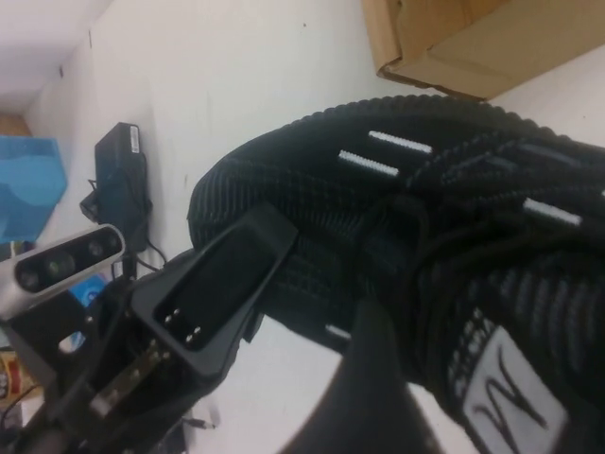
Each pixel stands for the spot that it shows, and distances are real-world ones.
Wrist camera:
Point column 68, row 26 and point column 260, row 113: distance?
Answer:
22.4 inches or so.
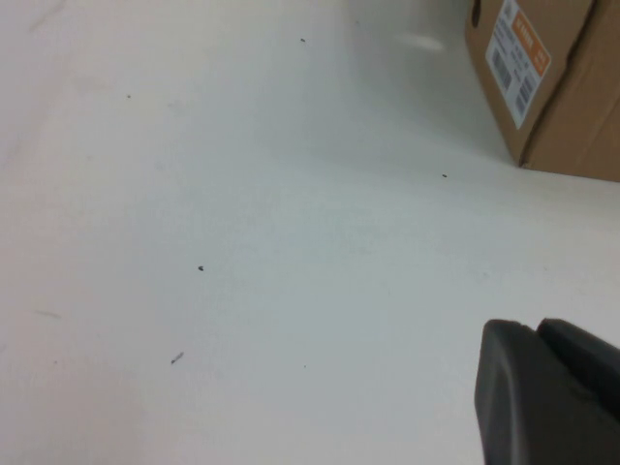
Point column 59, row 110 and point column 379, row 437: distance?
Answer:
10.2 inches or so.
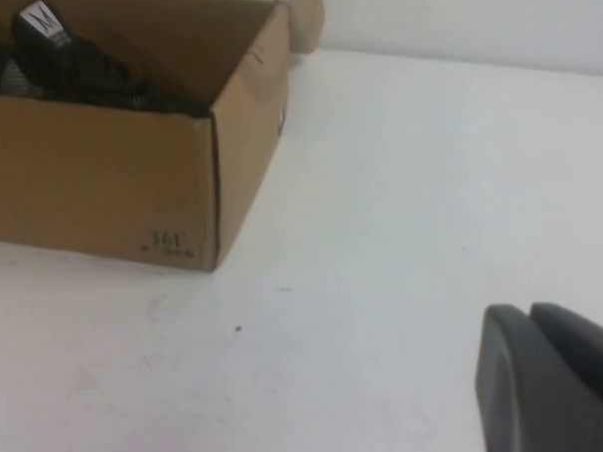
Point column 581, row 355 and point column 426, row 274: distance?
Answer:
13.3 inches or so.
